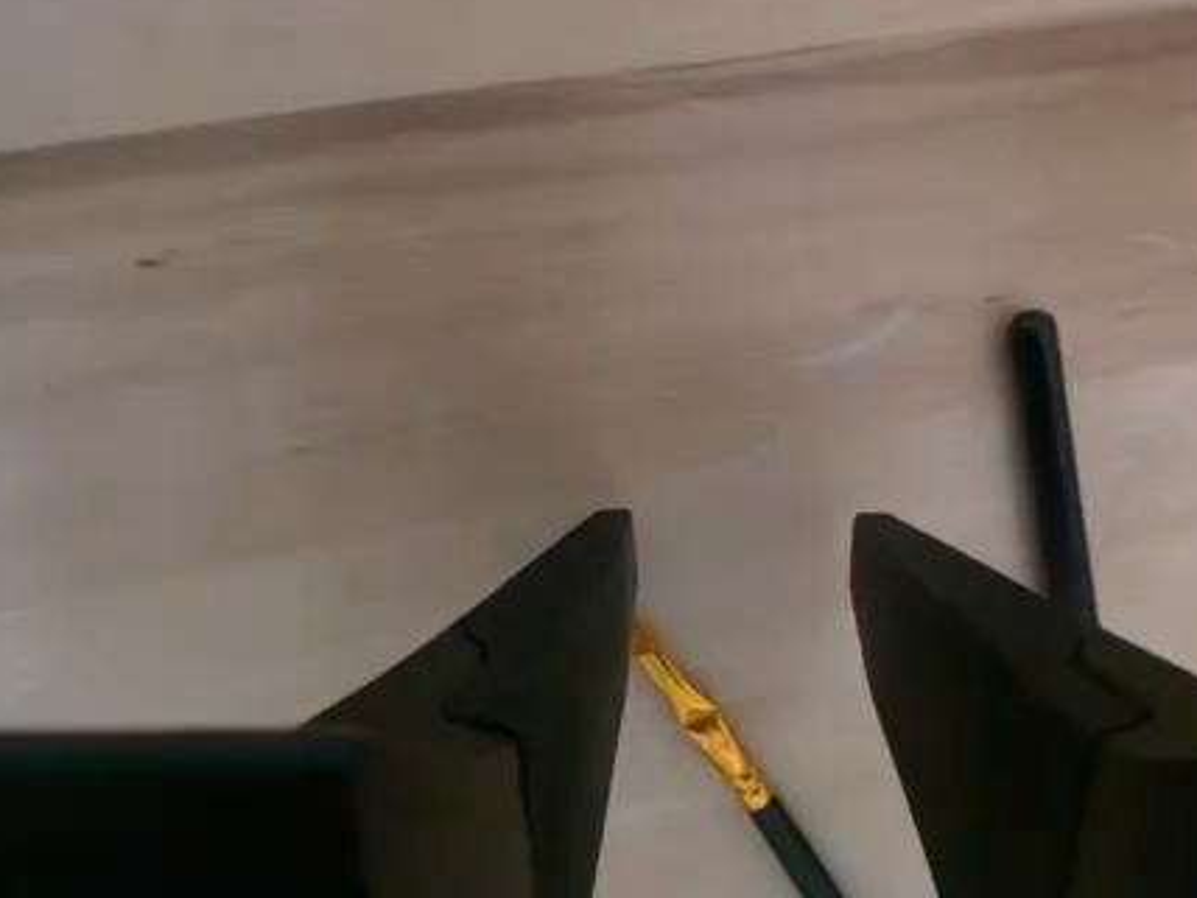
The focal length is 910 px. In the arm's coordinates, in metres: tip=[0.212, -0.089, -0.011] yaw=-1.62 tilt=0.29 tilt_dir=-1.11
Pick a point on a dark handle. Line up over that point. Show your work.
Dark handle: at (1047, 462)
Going straight down, the gripper lands at: (743, 557)
Error right in the picture ≈ 0.040 m
Error up in the picture ≈ 0.010 m
Picture right, in the arm's axes = (cos(yaw), sin(yaw)) = (cos(-1.62), sin(-1.62)) = (-0.049, -0.999)
Picture up, in the arm's axes = (-sin(yaw), cos(yaw)) = (0.999, -0.049)
Move = error right · picture right + error up · picture up = 0.040 · (-0.049, -0.999) + 0.010 · (0.999, -0.049) = (0.008, -0.040) m
Goal = tip + move = (0.212, -0.089) + (0.008, -0.040) = (0.220, -0.129) m
Length of the move = √(0.008² + (-0.040)²) = 0.041 m
Lined up before moving (within 0.02 m)? 0.041 ≥ 0.02, so no
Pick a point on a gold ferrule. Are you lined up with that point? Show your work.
Gold ferrule: at (697, 725)
Going straight down, the gripper lands at: (743, 557)
Error right in the picture ≈ -0.006 m
Error up in the picture ≈ -0.021 m
Picture right, in the arm's axes = (cos(yaw), sin(yaw)) = (cos(-1.62), sin(-1.62)) = (-0.049, -0.999)
Picture up, in the arm's axes = (-sin(yaw), cos(yaw)) = (0.999, -0.049)
Move = error right · picture right + error up · picture up = -0.006 · (-0.049, -0.999) + (-0.021) · (0.999, -0.049) = (-0.021, 0.007) m
Goal = tip + move = (0.212, -0.089) + (-0.021, 0.007) = (0.191, -0.082) m
Length of the move = √((-0.021)² + 0.007²) = 0.022 m
Lined up (within 0.02 m)? 0.022 ≥ 0.02, so no
